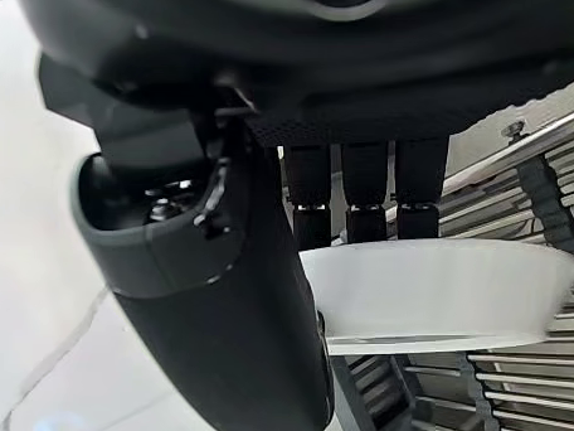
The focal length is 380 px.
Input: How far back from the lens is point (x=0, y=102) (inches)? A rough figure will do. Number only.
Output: 17
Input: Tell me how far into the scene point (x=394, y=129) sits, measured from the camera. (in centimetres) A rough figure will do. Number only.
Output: 9
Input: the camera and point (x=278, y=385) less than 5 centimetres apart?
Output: No
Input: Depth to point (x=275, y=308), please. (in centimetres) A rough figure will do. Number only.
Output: 6
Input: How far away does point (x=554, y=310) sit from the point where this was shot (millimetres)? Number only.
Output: 133
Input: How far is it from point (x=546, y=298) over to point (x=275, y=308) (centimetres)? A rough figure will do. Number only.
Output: 12
